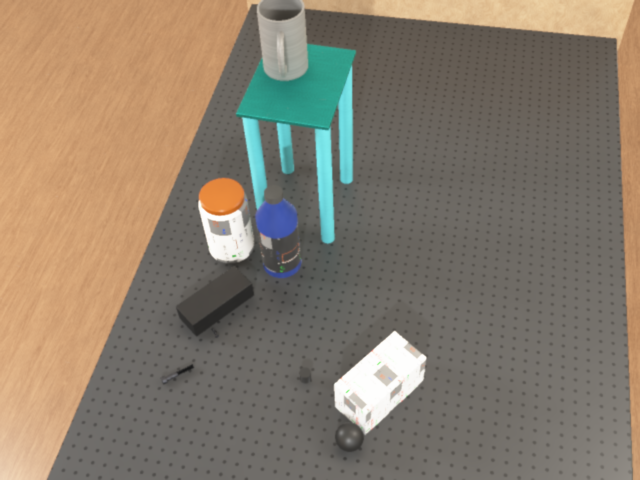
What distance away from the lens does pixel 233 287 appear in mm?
1308

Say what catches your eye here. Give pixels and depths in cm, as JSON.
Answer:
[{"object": "box", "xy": [379, 382], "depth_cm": 114.7}, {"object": "jar", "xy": [226, 220], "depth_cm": 128.8}]

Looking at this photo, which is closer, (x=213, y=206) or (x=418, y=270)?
(x=213, y=206)

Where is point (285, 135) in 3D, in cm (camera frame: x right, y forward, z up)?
(-6.4, 143.4, 19.3)

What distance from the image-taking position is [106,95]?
2.812 metres

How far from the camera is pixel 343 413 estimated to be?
1.197m

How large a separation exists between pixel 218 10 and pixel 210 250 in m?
1.965

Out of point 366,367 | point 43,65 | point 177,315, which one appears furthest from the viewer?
point 43,65

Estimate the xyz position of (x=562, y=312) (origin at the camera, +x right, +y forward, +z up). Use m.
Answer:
(0.405, 1.298, -0.121)

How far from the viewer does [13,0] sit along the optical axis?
3.195 m

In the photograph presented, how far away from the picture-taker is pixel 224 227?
1301 mm

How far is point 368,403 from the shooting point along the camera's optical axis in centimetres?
112.7

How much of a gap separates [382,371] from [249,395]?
221 millimetres

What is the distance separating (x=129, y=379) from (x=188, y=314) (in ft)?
0.456

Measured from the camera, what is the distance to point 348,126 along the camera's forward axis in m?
1.377

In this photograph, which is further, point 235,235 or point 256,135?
point 235,235

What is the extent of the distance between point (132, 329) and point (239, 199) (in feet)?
0.935

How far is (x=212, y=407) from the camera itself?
1216 mm
